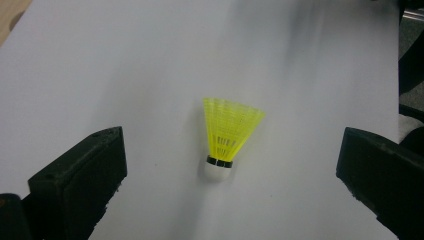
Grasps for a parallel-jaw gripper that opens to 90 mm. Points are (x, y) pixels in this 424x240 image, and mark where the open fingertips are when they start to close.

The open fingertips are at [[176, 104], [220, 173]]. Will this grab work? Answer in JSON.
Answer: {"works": false, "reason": "slips"}

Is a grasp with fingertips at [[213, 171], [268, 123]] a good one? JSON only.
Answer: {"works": false, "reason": "slips"}

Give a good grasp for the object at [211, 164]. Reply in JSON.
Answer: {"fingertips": [[196, 101], [245, 167]]}

